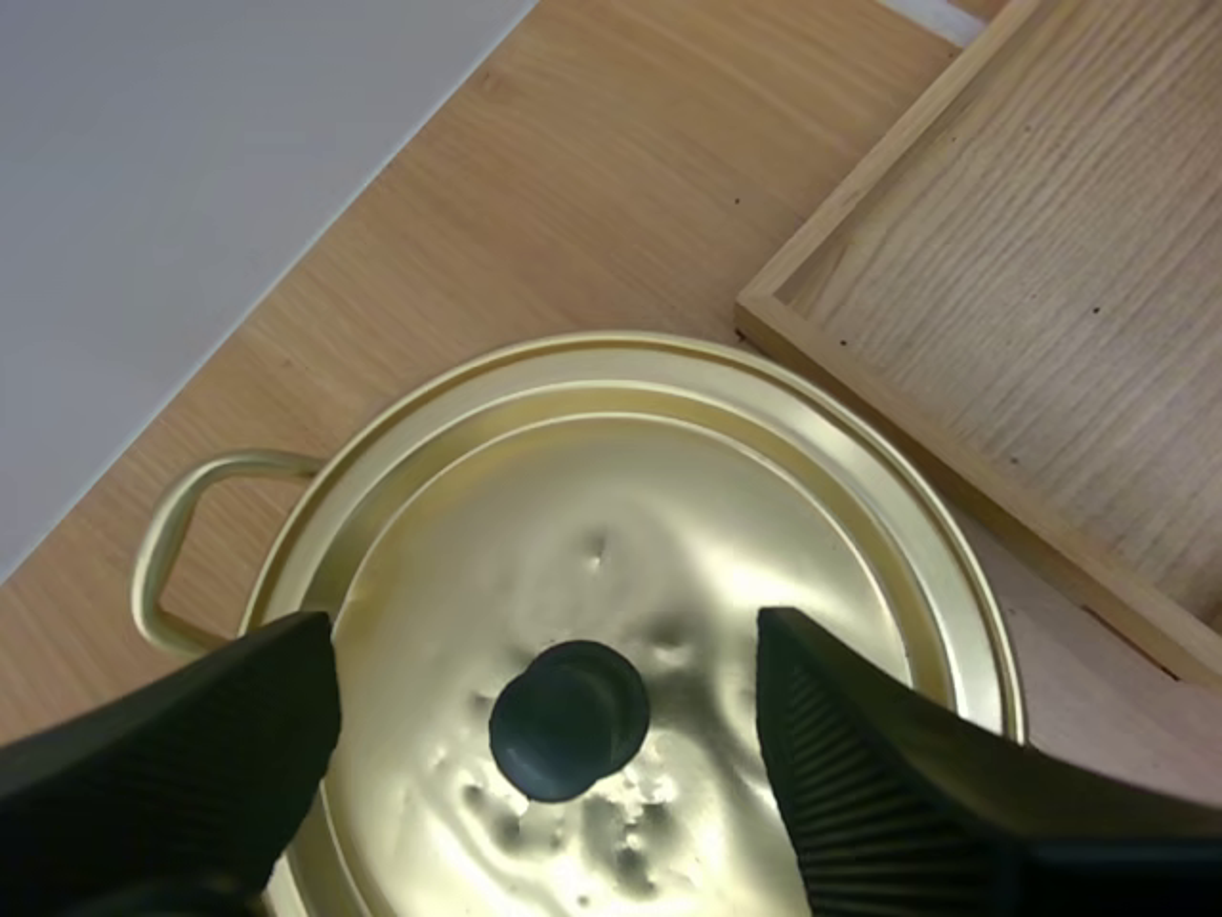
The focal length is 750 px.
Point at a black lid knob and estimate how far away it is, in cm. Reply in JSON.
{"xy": [569, 719], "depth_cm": 13.1}
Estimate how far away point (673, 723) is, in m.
0.151
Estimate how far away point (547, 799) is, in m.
0.131
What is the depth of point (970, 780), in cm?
6.2
